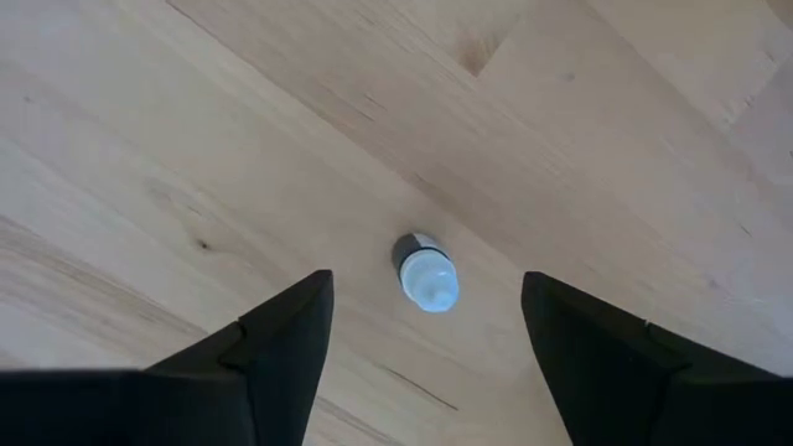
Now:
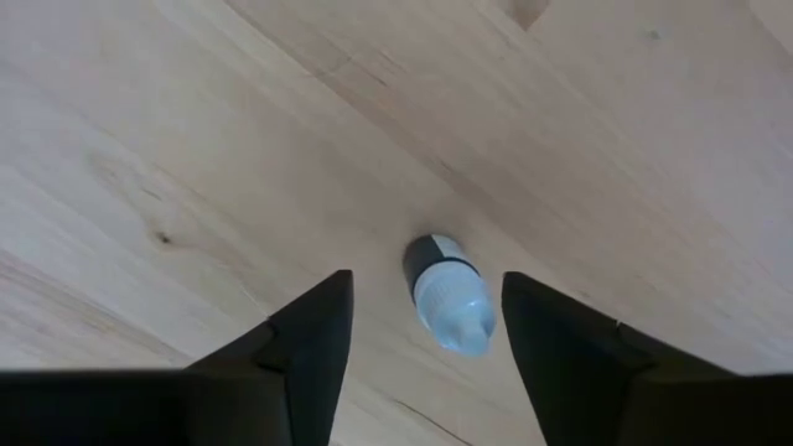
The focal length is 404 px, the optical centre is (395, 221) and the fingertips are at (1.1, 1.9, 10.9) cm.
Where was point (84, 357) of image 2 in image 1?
[137, 343]
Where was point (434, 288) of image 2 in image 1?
[414, 270]
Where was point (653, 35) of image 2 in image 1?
[570, 76]
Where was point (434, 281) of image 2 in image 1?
[414, 265]
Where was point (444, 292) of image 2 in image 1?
[421, 269]
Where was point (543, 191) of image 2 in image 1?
[499, 196]
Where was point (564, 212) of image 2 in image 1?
[517, 212]
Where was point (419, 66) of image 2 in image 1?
[396, 105]
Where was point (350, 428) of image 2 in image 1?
[348, 393]
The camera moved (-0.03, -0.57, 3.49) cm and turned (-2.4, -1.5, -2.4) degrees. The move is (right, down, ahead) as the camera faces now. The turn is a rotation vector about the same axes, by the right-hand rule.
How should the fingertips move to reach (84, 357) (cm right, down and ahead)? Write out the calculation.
In image 1: (137, 343)
Lens distortion: small
With the camera's turn undone = (137, 343) rotated by (2.4, 1.5, 2.4) degrees = (150, 313)
Parallax in x = 150 - 84 = 66 px
Pixels from centre = 150 - 395 = -245 px
Depth = (focal length * move right - pixels from centre * move ahead) / parallax = (404 * (-0.03) - (-245) * 3.49) / 66 = (-12.12 - (-855.05)) / 66 = 842.93 / 66 = 12.8 cm
Right of the camera ≈ -10.0 cm
Down from the camera ≈ 4.4 cm
From the fingertips = (right, down, depth) - fingertips = (-10.0, 4.4, 12.8) - (1.1, 1.9, 10.9) = (-11.1, 2.5, 1.9) cm
Would the fingertips close on that exact spot? no
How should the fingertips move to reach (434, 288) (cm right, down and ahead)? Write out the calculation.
In image 1: (414, 270)
Lens distortion: small
With the camera's turn undone = (414, 270) rotated by (2.4, 1.5, 2.4) degrees = (423, 254)
Parallax in y = 254 - 288 = -34 px
Pixels from centre = 254 - 221 = 33 px
Depth = (focal length * move down - pixels from centre * move ahead) / parallax = (404 * (-0.57) - 33 * 3.49) / (-34) = (-230.28 - 115.17) / (-34) = -345.45 / (-34) = 10.2 cm
Right of the camera = (x - centre x) * depth / focal length = (434 - 395) * 10.2 / 404 = 1.0 cm
Down from the camera = (y - centre y) * depth / focal length = (288 - 221) * 10.2 / 404 = 1.7 cm
From the fingertips = (right, down, depth) - fingertips = (1.0, 1.7, 10.2) - (1.1, 1.9, 10.9) = (-0.1, -0.2, -0.7) cm
Would the fingertips close on that exact spot? yes
